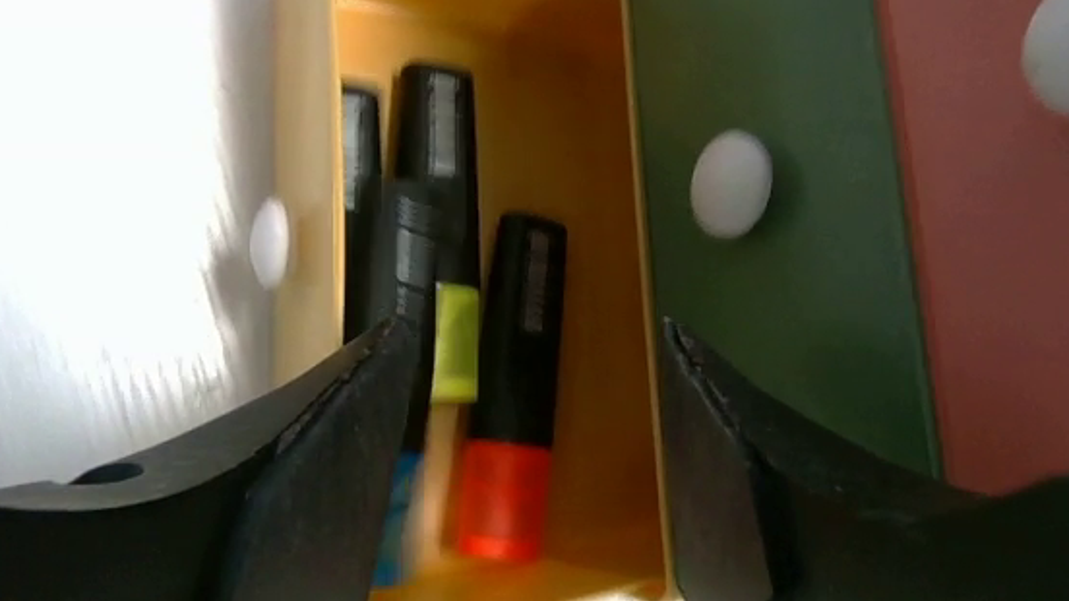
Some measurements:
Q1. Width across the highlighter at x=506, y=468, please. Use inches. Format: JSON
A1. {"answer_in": 0.9}

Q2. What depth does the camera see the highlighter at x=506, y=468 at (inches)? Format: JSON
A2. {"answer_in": 8.7}

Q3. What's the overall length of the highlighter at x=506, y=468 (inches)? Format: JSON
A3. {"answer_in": 4.1}

